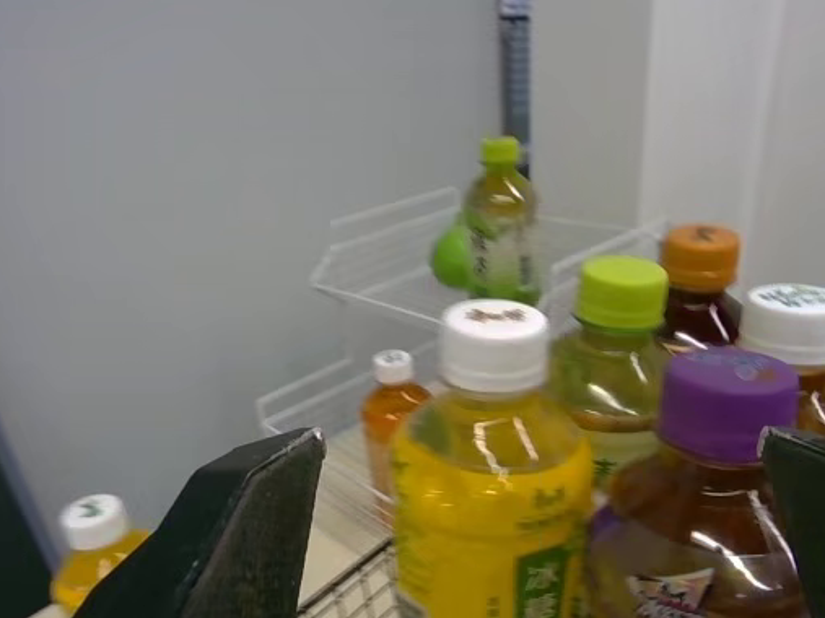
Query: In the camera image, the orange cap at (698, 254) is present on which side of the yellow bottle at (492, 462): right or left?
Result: right
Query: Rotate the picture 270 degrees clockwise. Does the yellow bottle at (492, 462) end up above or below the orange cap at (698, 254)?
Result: below
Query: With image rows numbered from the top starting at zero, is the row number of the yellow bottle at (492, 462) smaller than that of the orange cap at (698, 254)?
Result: no
